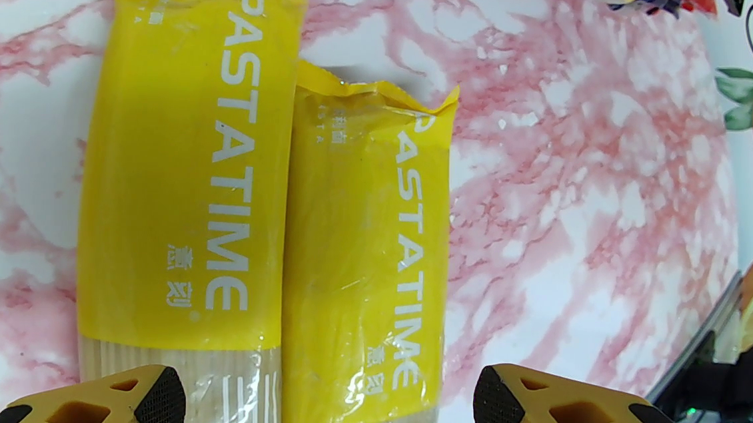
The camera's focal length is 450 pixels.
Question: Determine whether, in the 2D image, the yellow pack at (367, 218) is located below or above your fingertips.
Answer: In the 2D image, the yellow pack at (367, 218) is above the fingertips.

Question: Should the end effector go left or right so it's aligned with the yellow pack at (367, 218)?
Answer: Should be right.

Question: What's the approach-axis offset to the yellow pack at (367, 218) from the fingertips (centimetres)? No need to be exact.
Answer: Roughly 9 cm ahead of the tips.

